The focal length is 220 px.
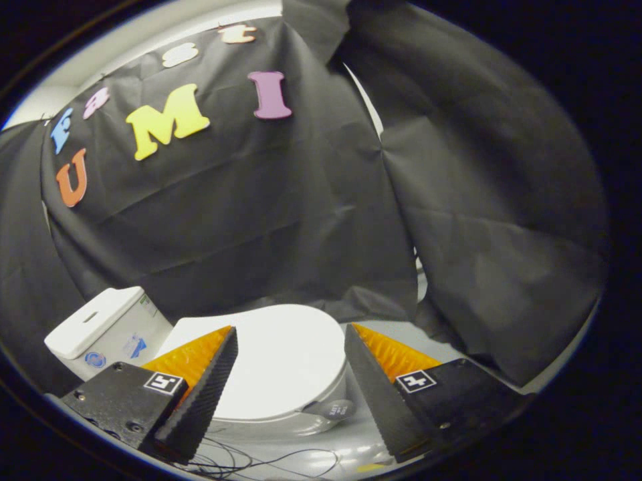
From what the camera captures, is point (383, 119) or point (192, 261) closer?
point (383, 119)

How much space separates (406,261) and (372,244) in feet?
0.65

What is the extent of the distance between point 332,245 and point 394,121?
695mm

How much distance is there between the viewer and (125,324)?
0.31 meters

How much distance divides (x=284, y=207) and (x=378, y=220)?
42.6 cm

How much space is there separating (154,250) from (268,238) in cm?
61.4

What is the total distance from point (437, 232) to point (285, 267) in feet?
2.40

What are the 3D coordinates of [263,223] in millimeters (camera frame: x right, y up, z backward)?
(-261, 90, -955)

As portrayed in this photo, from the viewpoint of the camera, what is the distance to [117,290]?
42.5 cm

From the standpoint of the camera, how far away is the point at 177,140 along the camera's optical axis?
69.7 centimetres

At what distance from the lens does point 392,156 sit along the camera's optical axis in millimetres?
738

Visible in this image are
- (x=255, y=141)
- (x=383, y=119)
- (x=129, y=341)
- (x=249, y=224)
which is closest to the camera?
(x=129, y=341)

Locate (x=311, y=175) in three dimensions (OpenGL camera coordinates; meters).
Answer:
(-0.034, 0.332, -0.920)

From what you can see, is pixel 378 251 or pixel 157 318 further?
pixel 378 251

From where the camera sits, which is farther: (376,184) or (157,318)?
(376,184)

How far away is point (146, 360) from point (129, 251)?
828mm

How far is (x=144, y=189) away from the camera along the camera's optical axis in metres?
0.73

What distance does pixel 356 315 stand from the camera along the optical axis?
1084mm

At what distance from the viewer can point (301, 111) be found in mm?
787

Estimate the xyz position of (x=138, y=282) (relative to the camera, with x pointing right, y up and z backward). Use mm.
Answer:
(-1033, -282, -881)

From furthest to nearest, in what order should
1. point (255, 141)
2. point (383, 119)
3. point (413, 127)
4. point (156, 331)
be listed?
point (255, 141) > point (383, 119) > point (413, 127) > point (156, 331)

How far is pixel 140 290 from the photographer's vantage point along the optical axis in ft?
1.44

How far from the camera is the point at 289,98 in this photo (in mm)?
757
